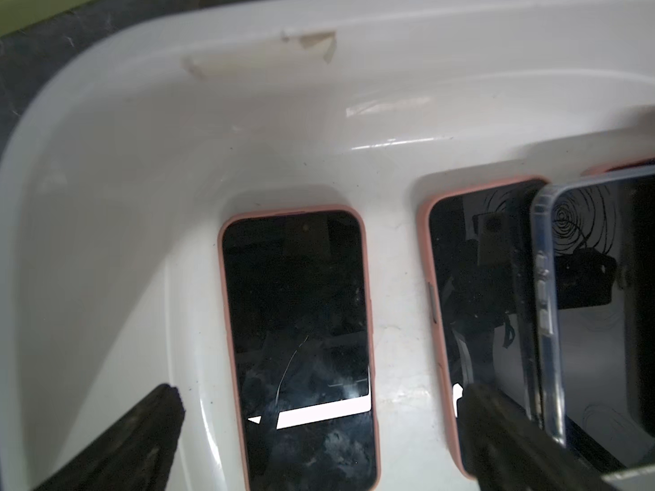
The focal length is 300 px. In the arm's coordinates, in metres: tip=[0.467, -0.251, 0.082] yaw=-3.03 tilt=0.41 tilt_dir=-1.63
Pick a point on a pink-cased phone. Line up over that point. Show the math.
Pink-cased phone: at (297, 340)
Where the gripper would land: (311, 322)
Gap right in the picture ≈ -0.007 m
Gap up in the picture ≈ -0.009 m
Picture right, in the arm's axes = (cos(yaw), sin(yaw)) = (cos(-3.03), sin(-3.03)) = (-0.994, -0.111)
Picture up, in the arm's axes = (-sin(yaw), cos(yaw)) = (0.111, -0.994)
Move = gap right × picture right + gap up × picture up = -0.007 × (-0.994, -0.111) + (-0.009) × (0.111, -0.994) = (0.006, 0.010) m
Goal = tip + move = (0.467, -0.251) + (0.006, 0.010) = (0.473, -0.241) m
Length of the move = √(0.006² + 0.010²) = 0.012 m
Already lined up (within 0.02 m)? 0.012 < 0.02, so yes
